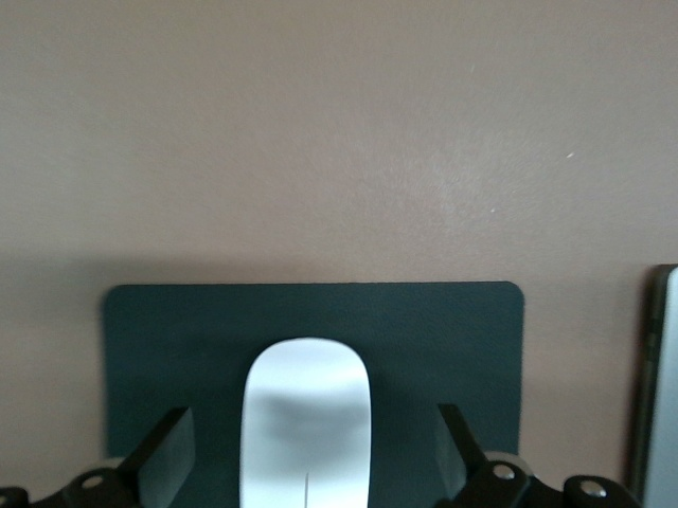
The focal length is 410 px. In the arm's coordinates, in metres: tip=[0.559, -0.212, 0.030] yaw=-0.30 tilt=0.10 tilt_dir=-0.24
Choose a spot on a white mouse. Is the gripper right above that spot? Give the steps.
White mouse: at (307, 413)
Where the gripper would land: (314, 389)
Offset right in the picture ≈ -0.004 m
Offset up in the picture ≈ -0.012 m
Picture right, in the arm's axes = (cos(yaw), sin(yaw)) = (cos(-0.30), sin(-0.30)) = (0.955, -0.296)
Picture up, in the arm's axes = (-sin(yaw), cos(yaw)) = (0.296, 0.955)
Move = offset right · picture right + offset up · picture up = -0.004 · (0.955, -0.296) + (-0.012) · (0.296, 0.955) = (-0.007, -0.010) m
New position = tip + move = (0.559, -0.212) + (-0.007, -0.010) = (0.552, -0.222) m
Distance to move = √((-0.007)² + (-0.010)²) = 0.012 m
Lined up (within 0.02 m)? 0.012 < 0.02, so yes
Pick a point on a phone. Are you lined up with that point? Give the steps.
Phone: at (653, 478)
Where the gripper would land: (314, 389)
Offset right in the picture ≈ 0.176 m
Offset up in the picture ≈ -0.063 m
Picture right, in the arm's axes = (cos(yaw), sin(yaw)) = (cos(-0.30), sin(-0.30)) = (0.955, -0.296)
Picture up, in the arm's axes = (-sin(yaw), cos(yaw)) = (0.296, 0.955)
Move = offset right · picture right + offset up · picture up = 0.176 · (0.955, -0.296) + (-0.063) · (0.296, 0.955) = (0.149, -0.112) m
New position = tip + move = (0.559, -0.212) + (0.149, -0.112) = (0.708, -0.324) m
Distance to move = √(0.149² + (-0.112)²) = 0.186 m
Lined up (within 0.02 m)? 0.186 ≥ 0.02, so no
